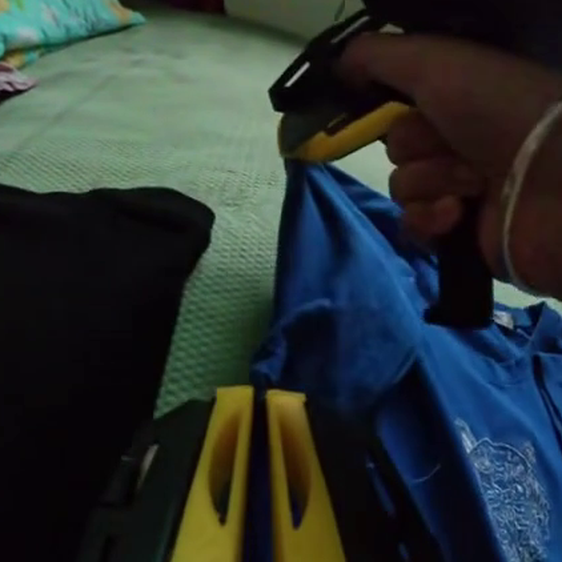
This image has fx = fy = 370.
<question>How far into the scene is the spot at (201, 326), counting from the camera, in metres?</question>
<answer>Approx. 0.290 m</answer>
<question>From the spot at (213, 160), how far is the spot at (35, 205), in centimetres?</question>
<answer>Approx. 23.9 cm</answer>
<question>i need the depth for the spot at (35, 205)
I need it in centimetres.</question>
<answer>Approx. 31.0 cm</answer>
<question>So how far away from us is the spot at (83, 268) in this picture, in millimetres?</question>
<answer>Approx. 271 mm</answer>
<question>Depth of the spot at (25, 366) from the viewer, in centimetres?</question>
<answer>Approx. 20.7 cm</answer>
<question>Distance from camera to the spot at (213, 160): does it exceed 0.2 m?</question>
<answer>Yep</answer>
